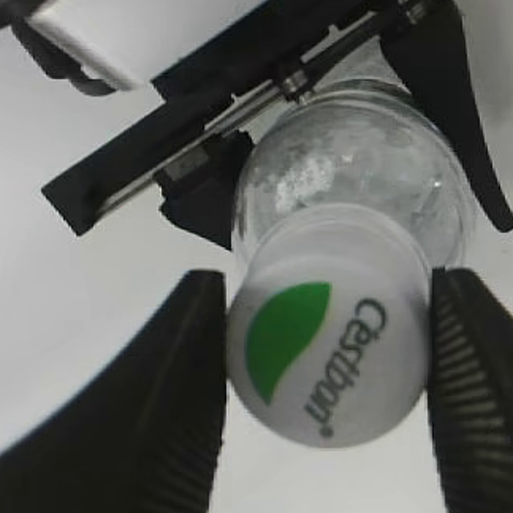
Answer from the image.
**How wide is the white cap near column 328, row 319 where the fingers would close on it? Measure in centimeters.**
To fit around the white cap near column 328, row 319, the fingers should spread 2.7cm.

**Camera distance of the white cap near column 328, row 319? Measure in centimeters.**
The white cap near column 328, row 319 has a depth from the camera of 10.3cm.

